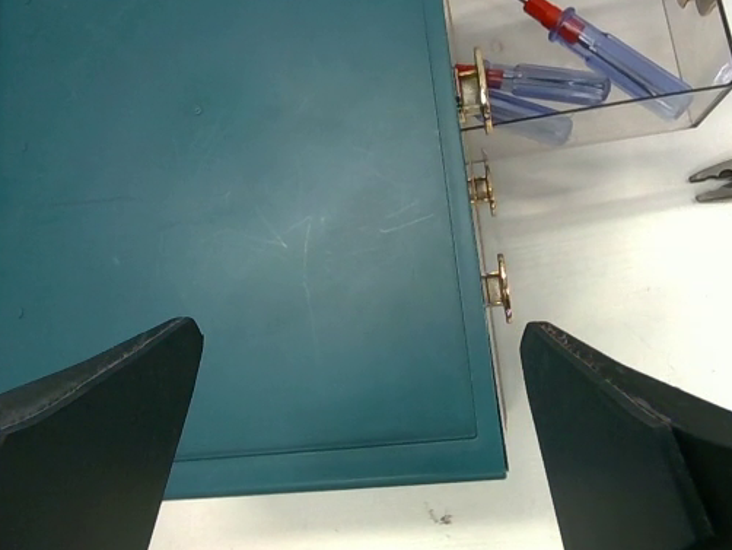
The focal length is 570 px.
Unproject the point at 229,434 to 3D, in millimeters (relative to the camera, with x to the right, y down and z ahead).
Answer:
(-54, 63, 227)

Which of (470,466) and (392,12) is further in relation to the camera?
(392,12)

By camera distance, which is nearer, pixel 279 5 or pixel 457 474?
pixel 457 474

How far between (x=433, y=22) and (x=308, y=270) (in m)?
0.115

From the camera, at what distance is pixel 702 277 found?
404 mm

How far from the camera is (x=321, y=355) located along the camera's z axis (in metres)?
0.223

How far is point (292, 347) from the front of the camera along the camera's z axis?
0.227 m

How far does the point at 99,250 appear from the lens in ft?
0.843

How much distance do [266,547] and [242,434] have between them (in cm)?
27.4

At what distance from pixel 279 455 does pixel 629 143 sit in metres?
0.361

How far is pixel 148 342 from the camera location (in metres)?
0.124

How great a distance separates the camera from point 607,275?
421 mm

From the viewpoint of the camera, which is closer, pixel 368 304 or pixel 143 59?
pixel 368 304

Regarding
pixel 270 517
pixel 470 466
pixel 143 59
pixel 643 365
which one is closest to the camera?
pixel 470 466

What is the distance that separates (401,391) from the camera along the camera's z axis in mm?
213

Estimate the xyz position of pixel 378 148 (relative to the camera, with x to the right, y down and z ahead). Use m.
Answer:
(0.005, -0.052, 0.232)

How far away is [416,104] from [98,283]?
0.159m

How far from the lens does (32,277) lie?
263 millimetres

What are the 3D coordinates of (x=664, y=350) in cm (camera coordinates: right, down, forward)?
(21.5, 5.5, 40.3)

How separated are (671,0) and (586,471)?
46.9 centimetres

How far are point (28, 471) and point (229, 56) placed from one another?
0.719 ft

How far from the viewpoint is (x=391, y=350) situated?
21.6cm

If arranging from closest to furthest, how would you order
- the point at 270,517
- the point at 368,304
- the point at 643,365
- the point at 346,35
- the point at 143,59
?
the point at 368,304, the point at 346,35, the point at 143,59, the point at 643,365, the point at 270,517
